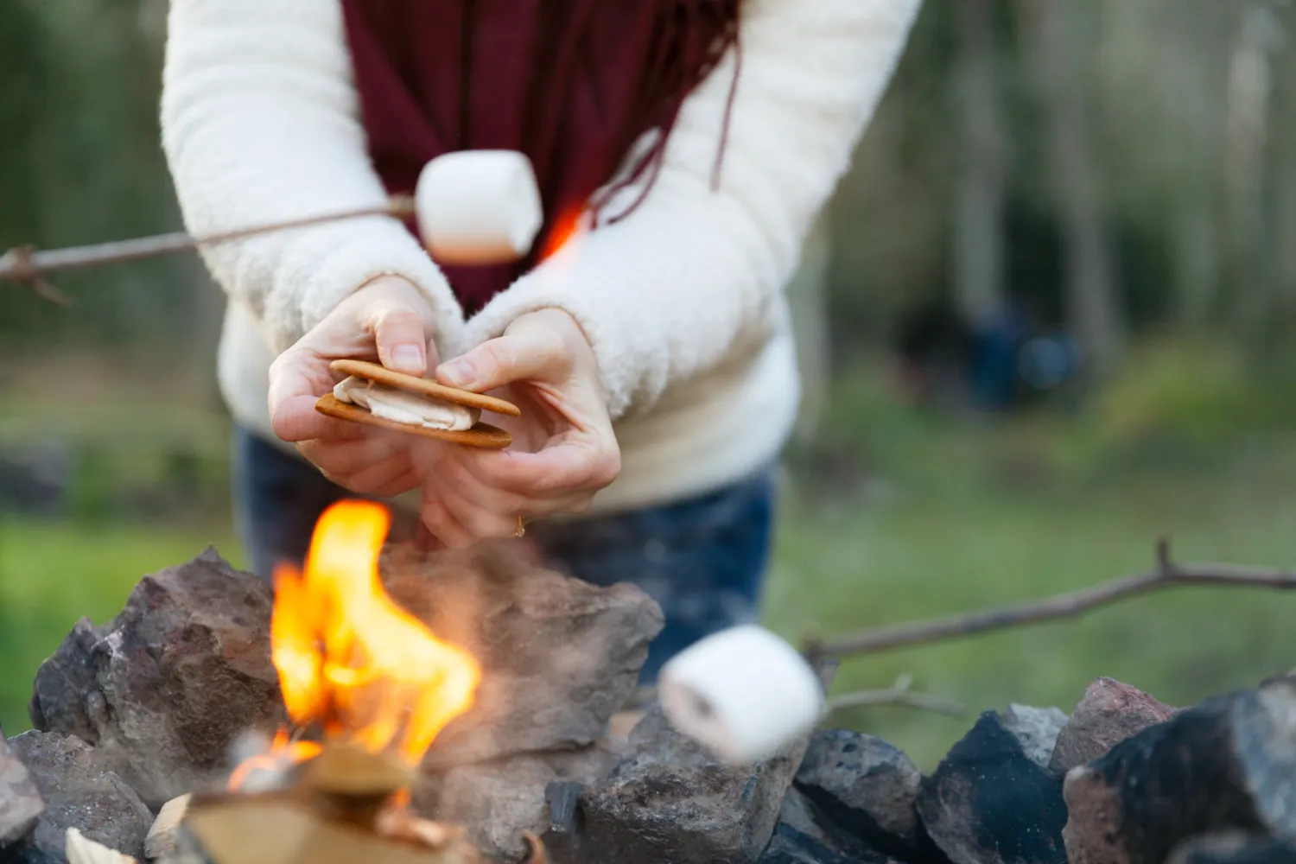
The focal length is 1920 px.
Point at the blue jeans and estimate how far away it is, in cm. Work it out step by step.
Pixel: (595, 548)
Edges: (238, 498), (766, 571)
Apparent span = √((766 − 238)² + (571 − 498)²) = 533 px
Real span ≈ 36.7 cm
Depth = focal length × real span ÷ apparent span = 1920 × 36.7 ÷ 533 = 132.2 cm
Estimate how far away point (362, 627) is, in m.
1.03
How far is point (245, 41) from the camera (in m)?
1.14
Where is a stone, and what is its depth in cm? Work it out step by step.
Pixel: (525, 646)
Edges: (383, 561), (624, 703)
Apparent span = √((624 − 383)² + (703 − 561)²) = 280 px
Real span ≈ 16.2 cm
Depth = focal length × real span ÷ apparent span = 1920 × 16.2 ÷ 280 = 111.1 cm
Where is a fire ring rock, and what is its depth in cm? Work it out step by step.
Pixel: (166, 679)
Edges: (85, 741), (270, 596)
Apparent span = √((270 − 85)² + (741 − 596)²) = 235 px
Real span ≈ 12.7 cm
Depth = focal length × real span ÷ apparent span = 1920 × 12.7 ÷ 235 = 103.8 cm
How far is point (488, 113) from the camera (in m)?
1.20
